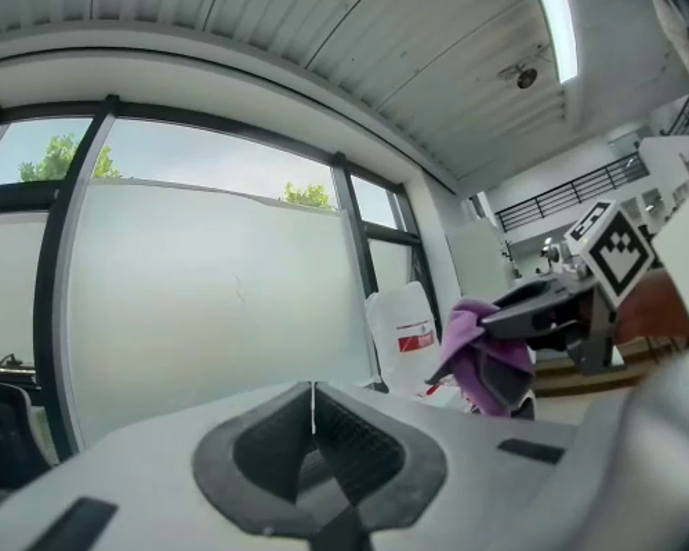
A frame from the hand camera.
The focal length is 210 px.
Looking at this photo, what's the depth of the spot at (352, 419), in mm?
=> ~77 millimeters
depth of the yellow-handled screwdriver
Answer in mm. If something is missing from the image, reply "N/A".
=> N/A
The spot at (254, 163) to the purple cloth seen at (482, 355), how far, in mm? If something is missing from the image, reply "N/A".
=> ~1483 millimeters
